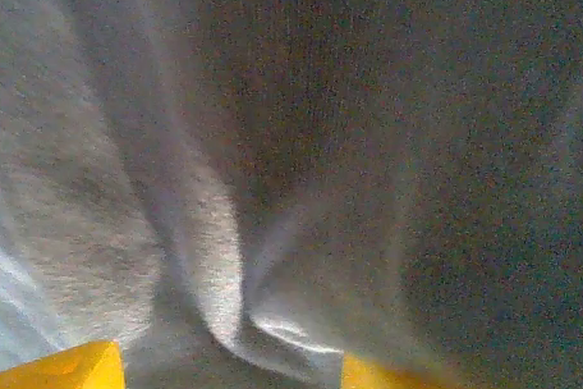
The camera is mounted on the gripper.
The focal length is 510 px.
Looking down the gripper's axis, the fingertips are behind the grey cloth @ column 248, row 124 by 1.8 centimeters.
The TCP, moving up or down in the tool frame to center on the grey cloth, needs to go 4.0 centimeters up.
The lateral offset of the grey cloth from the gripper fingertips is 0.3 centimeters to the right.
